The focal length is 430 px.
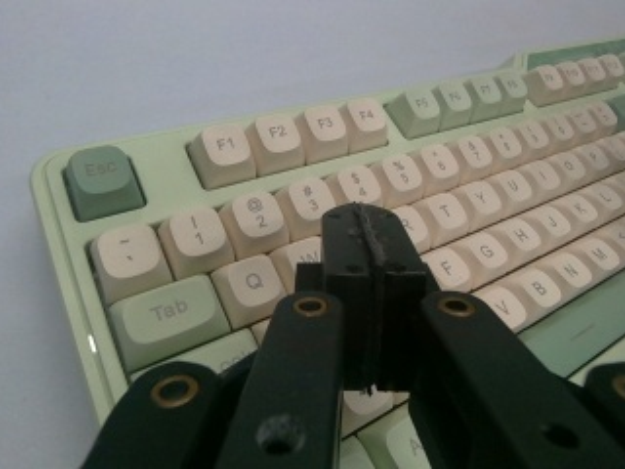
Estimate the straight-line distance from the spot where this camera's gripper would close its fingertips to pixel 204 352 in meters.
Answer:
0.05

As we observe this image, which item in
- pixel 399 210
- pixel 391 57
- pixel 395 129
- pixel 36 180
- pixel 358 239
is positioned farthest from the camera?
pixel 391 57

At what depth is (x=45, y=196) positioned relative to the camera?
12.2 centimetres

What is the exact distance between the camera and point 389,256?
0.08 meters

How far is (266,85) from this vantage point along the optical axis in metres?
0.22

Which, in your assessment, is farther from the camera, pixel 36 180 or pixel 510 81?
pixel 510 81

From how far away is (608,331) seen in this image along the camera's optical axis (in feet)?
0.47

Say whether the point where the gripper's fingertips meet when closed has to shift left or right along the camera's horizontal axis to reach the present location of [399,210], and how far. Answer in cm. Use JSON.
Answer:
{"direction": "right", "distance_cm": 2.0}

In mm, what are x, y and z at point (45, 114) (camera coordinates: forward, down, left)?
(175, -50, 110)

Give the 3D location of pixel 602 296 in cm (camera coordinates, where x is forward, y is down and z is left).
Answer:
(15.2, 2.2, -10.5)

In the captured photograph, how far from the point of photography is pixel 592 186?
0.597 feet

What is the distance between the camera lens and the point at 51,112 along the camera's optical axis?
17.6 cm

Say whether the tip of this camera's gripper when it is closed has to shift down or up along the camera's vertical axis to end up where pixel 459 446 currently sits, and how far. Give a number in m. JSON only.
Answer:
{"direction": "down", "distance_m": 0.030}

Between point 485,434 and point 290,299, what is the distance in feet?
0.12

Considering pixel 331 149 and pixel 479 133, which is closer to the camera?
pixel 331 149

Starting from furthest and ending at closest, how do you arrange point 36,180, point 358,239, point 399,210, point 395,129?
point 395,129, point 399,210, point 36,180, point 358,239

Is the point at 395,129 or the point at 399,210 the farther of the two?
the point at 395,129

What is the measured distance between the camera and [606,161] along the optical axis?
0.19m

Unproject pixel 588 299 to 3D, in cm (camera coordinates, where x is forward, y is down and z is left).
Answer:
(15.0, 2.3, -9.8)

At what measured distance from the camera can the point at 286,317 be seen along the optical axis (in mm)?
70

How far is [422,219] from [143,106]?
5.20 inches

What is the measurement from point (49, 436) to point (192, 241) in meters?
0.07

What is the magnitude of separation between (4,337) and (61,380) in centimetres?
2.2

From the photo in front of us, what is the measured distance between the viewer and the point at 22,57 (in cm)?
18.8

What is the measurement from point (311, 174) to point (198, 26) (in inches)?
5.39

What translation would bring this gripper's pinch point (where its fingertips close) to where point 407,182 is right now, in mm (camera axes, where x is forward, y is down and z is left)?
(39, -20, -24)

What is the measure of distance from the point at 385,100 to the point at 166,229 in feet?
0.35
